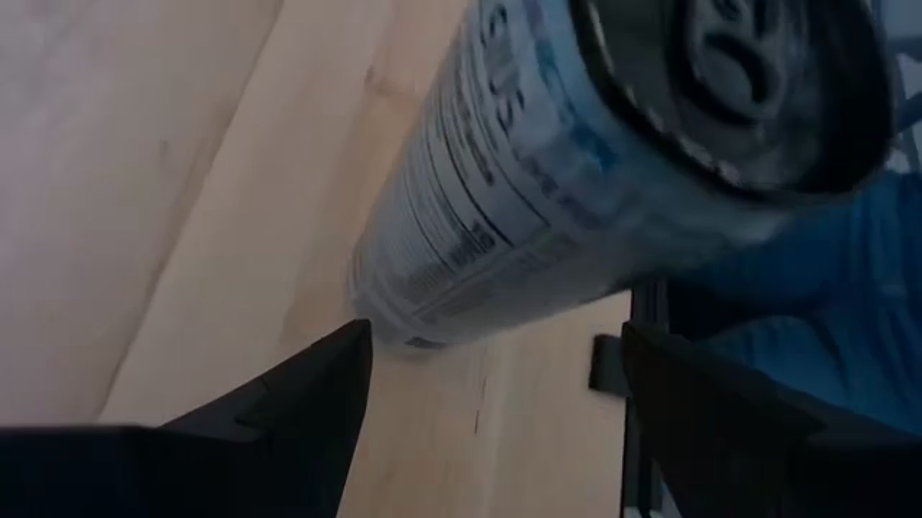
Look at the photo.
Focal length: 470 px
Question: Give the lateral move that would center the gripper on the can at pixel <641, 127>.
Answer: About 1.2cm to the right, I think.

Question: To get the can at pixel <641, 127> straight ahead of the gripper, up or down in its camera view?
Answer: Move the hand up.

